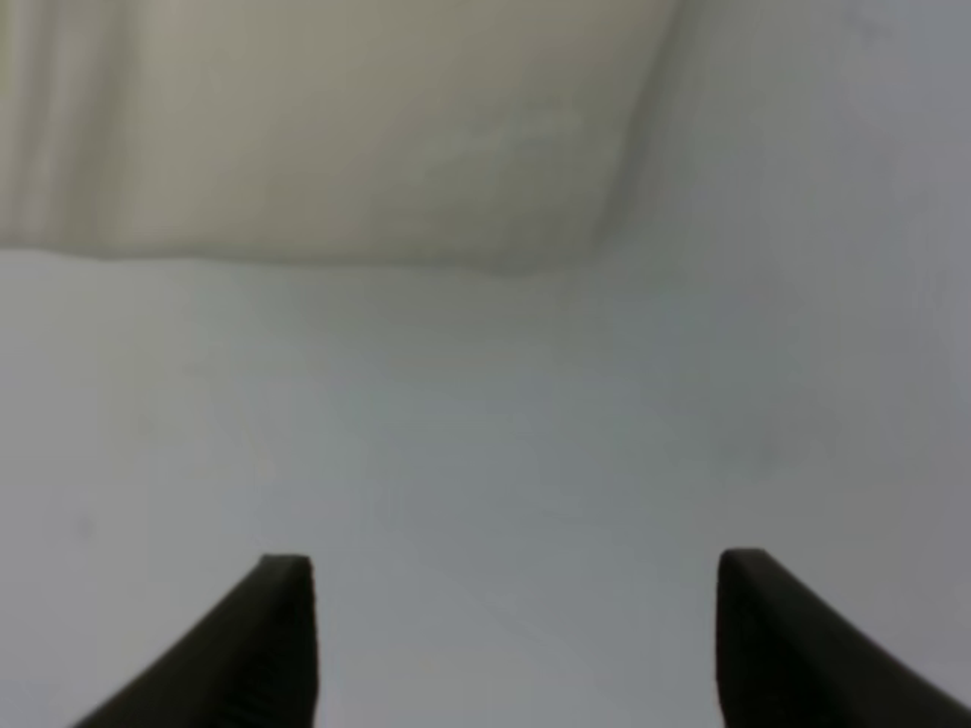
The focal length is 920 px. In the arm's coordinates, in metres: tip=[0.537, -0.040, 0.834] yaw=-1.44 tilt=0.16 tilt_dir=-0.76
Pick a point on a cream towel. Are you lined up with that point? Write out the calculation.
Cream towel: pixel (334, 120)
Spot straight below the gripper: (436, 380)
Gap right in the image: about -0.020 m
Gap up in the image: about 0.055 m
Image right, in the arm's axes = (cos(yaw), sin(yaw)) = (cos(-1.44), sin(-1.44)) = (0.130, -0.991)
Image up, in the arm's axes = (-sin(yaw), cos(yaw)) = (0.991, 0.130)
Move = gap right * image right + gap up * image up = -0.020 * (0.130, -0.991) + 0.055 * (0.991, 0.130) = (0.052, 0.027) m
Goal = tip + move = (0.537, -0.040) + (0.052, 0.027) = (0.589, -0.013) m
Length of the move = sqrt(0.052^2 + 0.027^2) = 0.059 m
Lined up (within 0.02 m)? 0.059 >= 0.02, so no
